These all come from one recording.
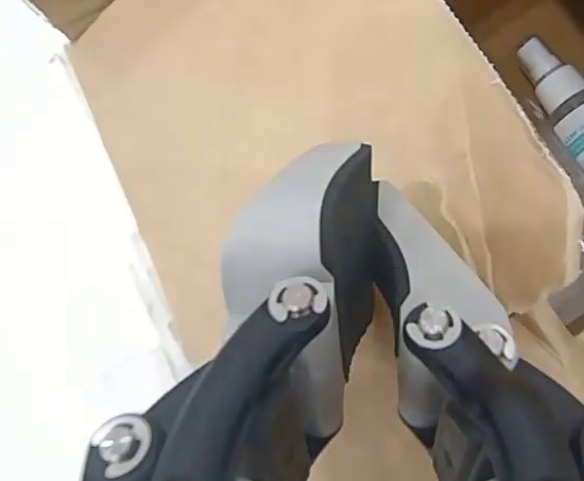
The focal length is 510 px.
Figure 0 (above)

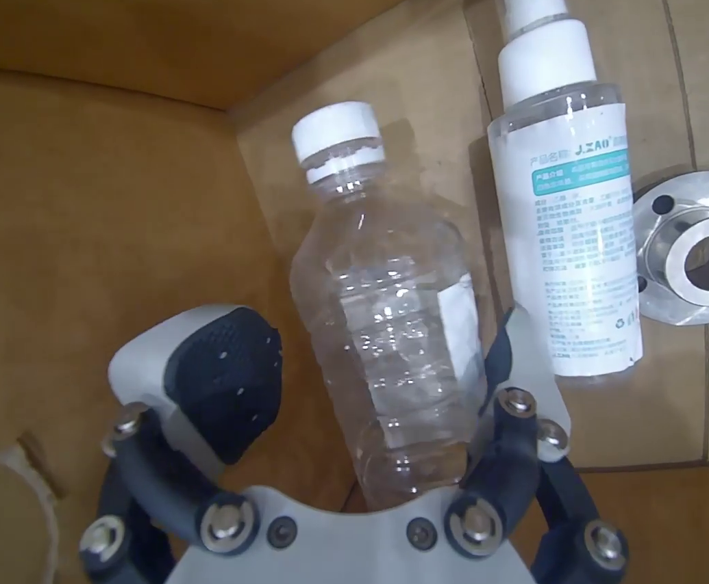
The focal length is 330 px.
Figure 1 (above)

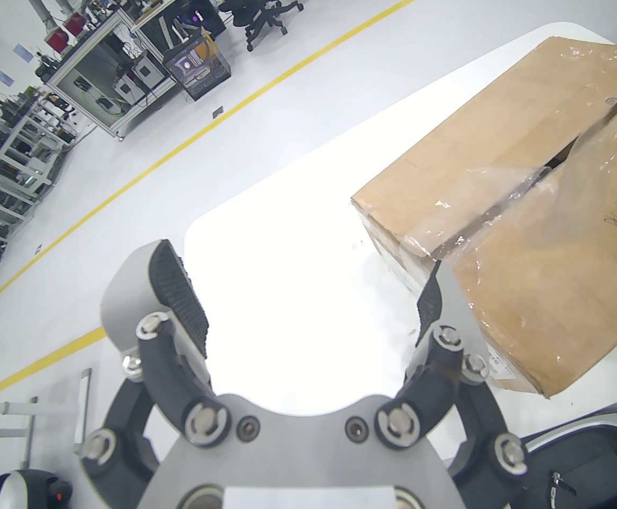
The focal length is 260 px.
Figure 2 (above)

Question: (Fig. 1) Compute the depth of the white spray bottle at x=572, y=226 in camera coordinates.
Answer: Depth: 5.1 inches.

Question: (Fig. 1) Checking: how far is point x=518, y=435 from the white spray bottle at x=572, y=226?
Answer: Somewhere around 3.7 inches.

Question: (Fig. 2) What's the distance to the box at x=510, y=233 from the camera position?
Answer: 8.2 inches.

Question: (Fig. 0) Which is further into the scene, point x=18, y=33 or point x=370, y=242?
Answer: Point x=18, y=33 is farther.

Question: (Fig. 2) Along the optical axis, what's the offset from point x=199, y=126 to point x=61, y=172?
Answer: It's 53.4 inches farther away.

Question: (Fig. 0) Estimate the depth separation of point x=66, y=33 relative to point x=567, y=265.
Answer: Around 3.1 inches deeper.

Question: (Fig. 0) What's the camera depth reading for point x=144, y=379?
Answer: That's 13.8 inches.

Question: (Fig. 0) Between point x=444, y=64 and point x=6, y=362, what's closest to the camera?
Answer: point x=444, y=64

